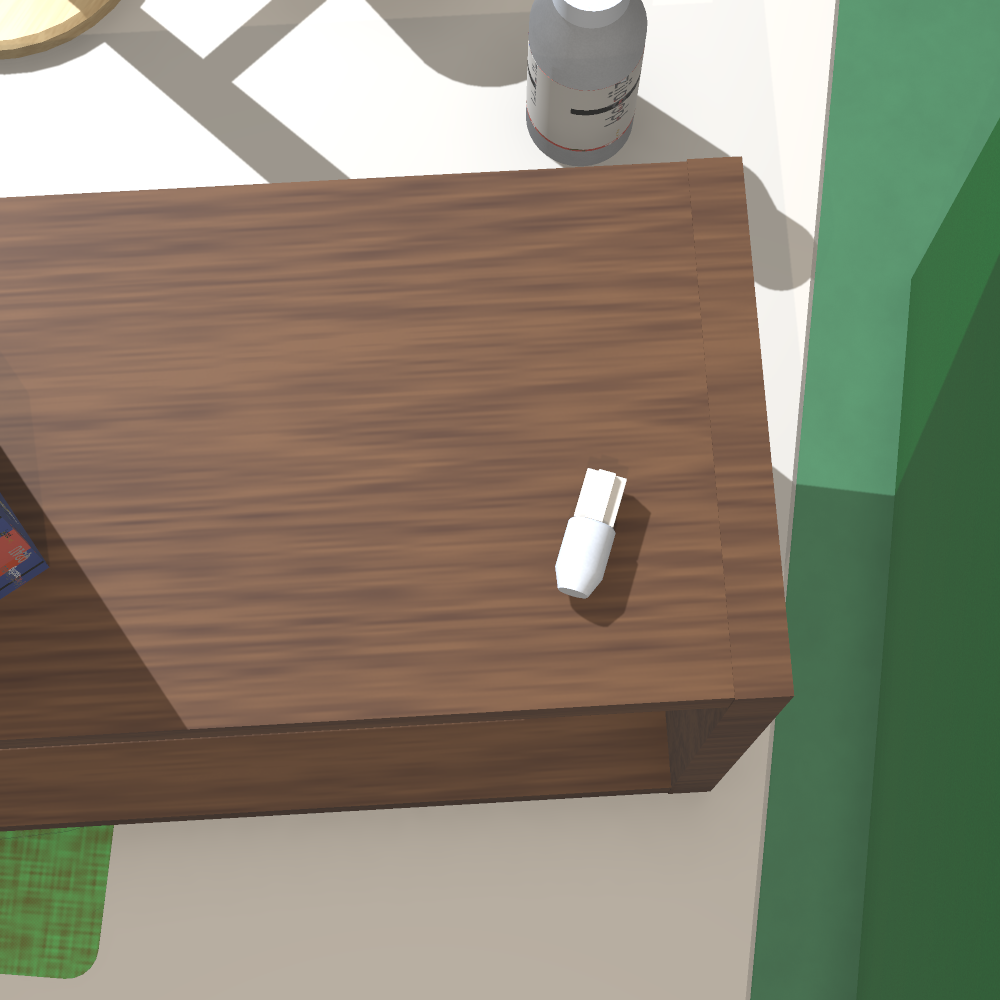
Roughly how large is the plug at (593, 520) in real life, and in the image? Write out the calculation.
True size ~ 3.7 cm
Edges: (571, 595), (608, 471)
Apparent size = sqrt((608 - 571)**2 + (595 - 471)**2) = 129 px
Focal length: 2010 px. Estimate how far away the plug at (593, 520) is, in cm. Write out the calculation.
Distance from the camera = focal length * true size / apparent size = 2010 * 3.7 / 129 = 57.7 cm
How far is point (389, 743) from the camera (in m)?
0.774
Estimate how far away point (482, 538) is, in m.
0.579
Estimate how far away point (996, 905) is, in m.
1.139
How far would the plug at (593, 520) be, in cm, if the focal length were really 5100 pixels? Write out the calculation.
Distance from the camera = focal length * true size / apparent size = 5100 * 3.7 / 129 = 146.3 cm
